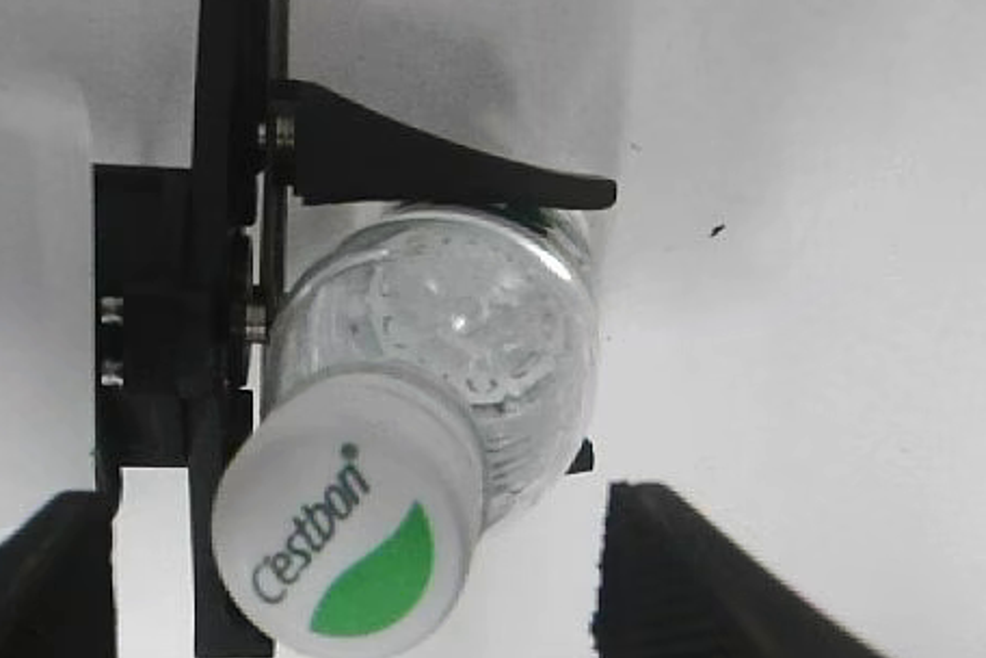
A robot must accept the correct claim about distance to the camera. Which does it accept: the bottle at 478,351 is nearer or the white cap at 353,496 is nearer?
the white cap is nearer
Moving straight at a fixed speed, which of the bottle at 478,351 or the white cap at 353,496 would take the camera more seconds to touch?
the bottle
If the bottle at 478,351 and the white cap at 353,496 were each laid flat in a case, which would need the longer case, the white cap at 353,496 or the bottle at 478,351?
the bottle
